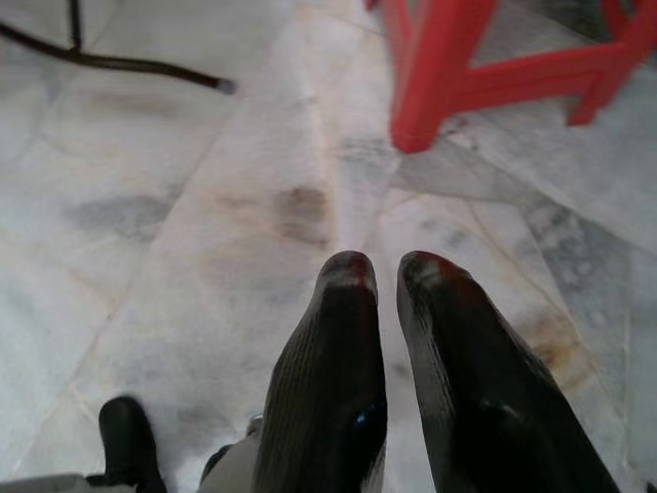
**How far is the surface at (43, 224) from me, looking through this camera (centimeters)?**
The estimated depth of the surface at (43, 224) from the camera is 74 centimeters.

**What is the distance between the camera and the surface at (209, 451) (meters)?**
In camera coordinates, the surface at (209, 451) has a depth of 0.63 meters.

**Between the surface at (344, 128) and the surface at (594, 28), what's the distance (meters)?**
Measured point to point, the surface at (344, 128) and the surface at (594, 28) are 0.54 meters apart.

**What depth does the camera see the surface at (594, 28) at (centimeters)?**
From the viewpoint of this photo, the surface at (594, 28) is 81 centimeters away.

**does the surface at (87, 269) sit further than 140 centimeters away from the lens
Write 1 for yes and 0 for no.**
0

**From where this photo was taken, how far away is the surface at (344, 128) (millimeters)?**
Measured from the camera, the surface at (344, 128) is 728 millimeters away.

